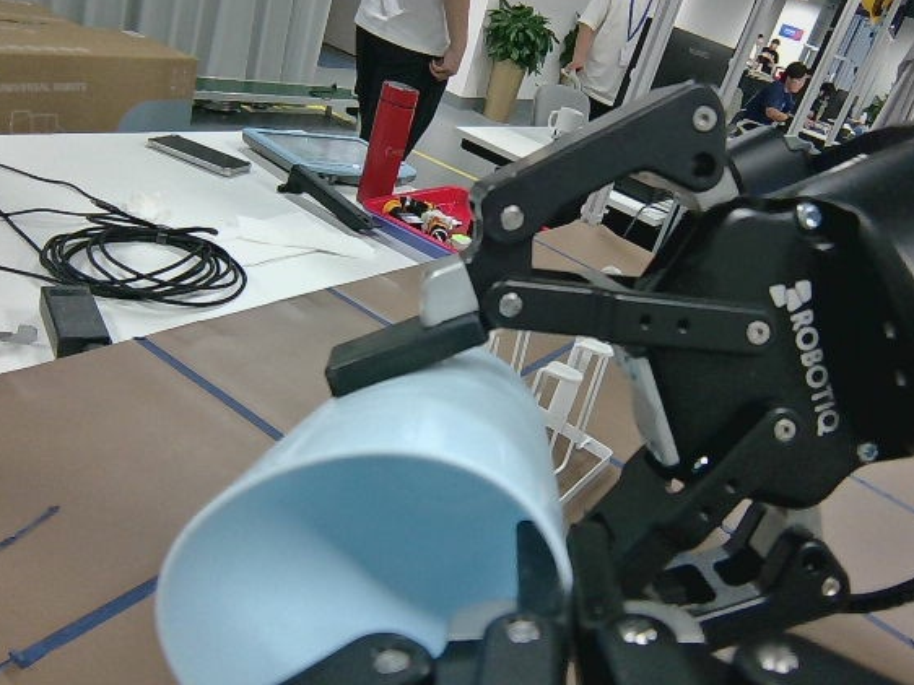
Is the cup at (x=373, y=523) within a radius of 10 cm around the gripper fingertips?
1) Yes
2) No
1
